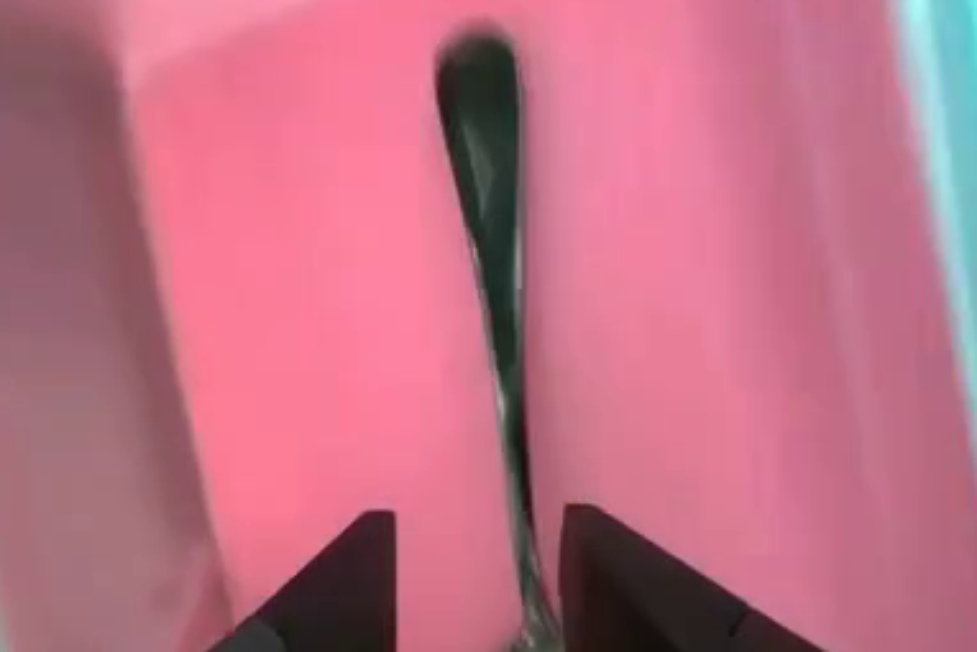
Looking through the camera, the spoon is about 7 in away.
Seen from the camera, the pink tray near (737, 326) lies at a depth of 7 in.
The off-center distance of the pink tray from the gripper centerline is 2 in to the right.
